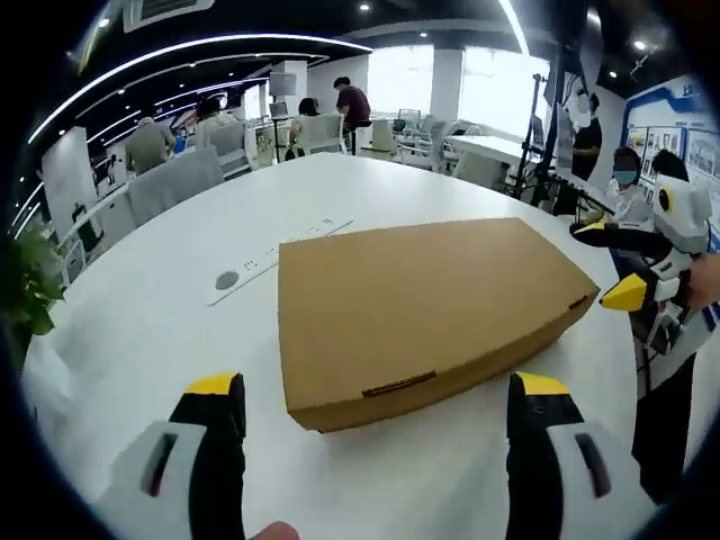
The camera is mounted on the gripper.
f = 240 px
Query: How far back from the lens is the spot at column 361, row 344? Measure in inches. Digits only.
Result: 5.3
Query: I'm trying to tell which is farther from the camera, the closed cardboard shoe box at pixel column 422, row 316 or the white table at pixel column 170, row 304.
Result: white table
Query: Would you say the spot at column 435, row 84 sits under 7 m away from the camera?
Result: yes
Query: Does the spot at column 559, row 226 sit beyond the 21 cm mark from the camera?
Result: yes
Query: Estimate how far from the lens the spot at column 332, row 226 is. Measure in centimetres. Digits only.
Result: 42.8
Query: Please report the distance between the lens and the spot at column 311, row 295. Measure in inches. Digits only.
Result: 6.5
